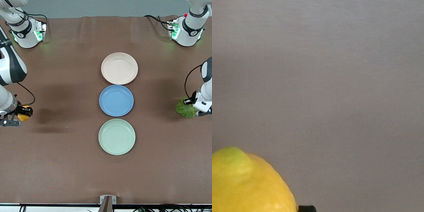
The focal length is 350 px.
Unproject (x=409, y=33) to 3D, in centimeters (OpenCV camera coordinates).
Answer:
(6.5, -5.3, 26.6)

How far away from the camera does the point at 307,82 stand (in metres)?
0.258

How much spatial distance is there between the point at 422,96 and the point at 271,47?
119mm

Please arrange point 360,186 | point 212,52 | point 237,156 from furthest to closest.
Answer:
point 360,186
point 212,52
point 237,156

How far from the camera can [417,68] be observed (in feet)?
0.896

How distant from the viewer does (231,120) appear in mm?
252

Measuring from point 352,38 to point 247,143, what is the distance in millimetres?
108

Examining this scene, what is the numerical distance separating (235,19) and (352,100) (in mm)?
104

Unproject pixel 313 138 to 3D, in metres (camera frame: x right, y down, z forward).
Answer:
(-0.004, 0.024, 0.268)

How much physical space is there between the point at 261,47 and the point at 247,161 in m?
0.120

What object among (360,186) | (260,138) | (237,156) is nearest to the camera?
(237,156)

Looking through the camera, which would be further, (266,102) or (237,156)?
(266,102)

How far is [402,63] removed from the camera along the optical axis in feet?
0.886

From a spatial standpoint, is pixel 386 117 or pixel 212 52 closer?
pixel 212 52

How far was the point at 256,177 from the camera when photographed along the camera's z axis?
5.52 inches

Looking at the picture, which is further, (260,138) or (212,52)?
(260,138)

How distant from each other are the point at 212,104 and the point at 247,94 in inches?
1.05

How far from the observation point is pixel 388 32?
0.861ft

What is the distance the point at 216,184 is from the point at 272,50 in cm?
13.5

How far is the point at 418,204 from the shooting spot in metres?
0.298

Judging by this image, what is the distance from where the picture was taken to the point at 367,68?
265 mm

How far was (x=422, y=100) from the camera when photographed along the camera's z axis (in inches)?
11.00

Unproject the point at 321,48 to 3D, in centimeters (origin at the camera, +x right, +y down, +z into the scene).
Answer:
(0.2, -4.1, 25.5)
